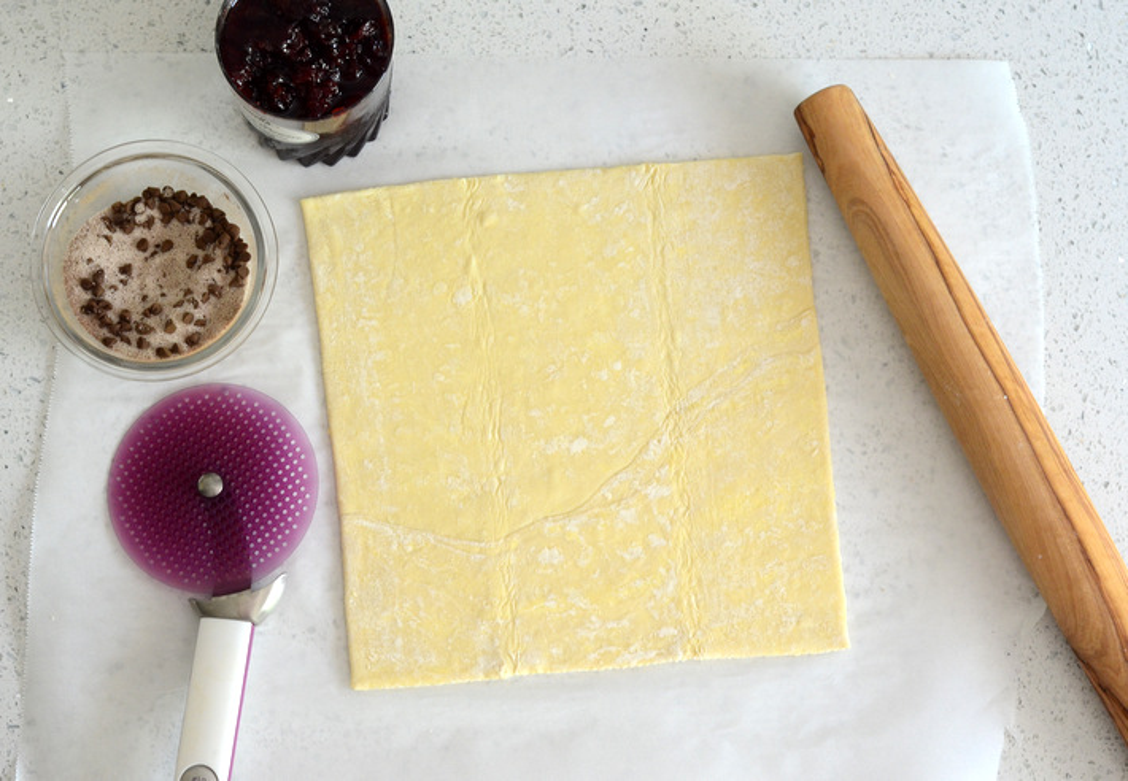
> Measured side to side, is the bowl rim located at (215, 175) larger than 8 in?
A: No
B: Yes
A
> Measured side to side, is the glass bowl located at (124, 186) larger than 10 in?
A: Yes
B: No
B
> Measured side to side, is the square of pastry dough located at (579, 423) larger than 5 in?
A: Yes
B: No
A
